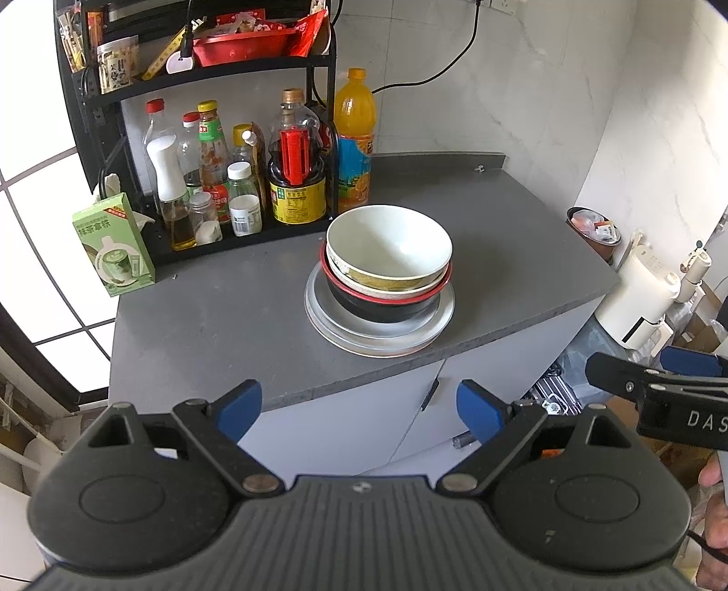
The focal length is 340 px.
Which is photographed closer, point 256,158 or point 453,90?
point 256,158

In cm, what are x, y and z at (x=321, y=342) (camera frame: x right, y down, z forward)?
(-5.4, 4.8, 46.7)

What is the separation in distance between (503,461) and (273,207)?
0.61 meters

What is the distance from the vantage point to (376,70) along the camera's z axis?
0.62 m

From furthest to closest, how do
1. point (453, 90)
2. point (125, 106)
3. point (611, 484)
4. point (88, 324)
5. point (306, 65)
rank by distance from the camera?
point (88, 324)
point (453, 90)
point (125, 106)
point (306, 65)
point (611, 484)

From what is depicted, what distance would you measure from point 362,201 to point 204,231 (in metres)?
0.31

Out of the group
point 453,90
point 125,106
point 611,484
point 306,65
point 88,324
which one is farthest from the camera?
point 88,324

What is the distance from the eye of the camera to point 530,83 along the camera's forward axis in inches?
29.30

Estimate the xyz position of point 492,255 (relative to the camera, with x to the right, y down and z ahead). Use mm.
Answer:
(261, -104, 633)

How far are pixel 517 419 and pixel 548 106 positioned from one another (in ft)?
3.77

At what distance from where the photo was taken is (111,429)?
0.237ft

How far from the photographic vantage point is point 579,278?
617 mm

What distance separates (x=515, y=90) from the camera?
754 millimetres

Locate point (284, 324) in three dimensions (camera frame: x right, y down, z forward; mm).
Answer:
(-110, 24, 484)

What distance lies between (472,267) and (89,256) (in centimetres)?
66.9

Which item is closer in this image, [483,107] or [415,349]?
[415,349]

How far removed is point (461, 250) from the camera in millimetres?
634

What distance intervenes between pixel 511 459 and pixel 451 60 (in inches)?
34.49

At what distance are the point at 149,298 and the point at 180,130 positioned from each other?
32.3 centimetres

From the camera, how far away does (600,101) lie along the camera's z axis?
2.807 ft

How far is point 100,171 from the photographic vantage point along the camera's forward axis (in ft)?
1.29

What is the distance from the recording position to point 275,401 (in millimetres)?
413
